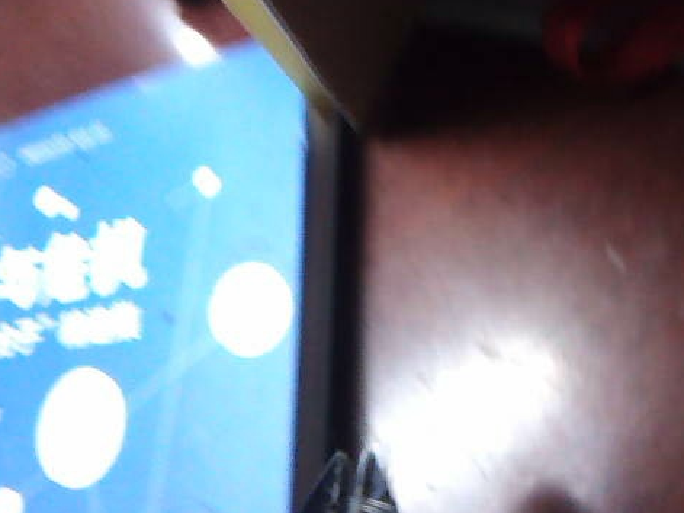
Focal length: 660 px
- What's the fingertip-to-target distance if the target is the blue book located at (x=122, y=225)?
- Estimated at 120 millimeters.
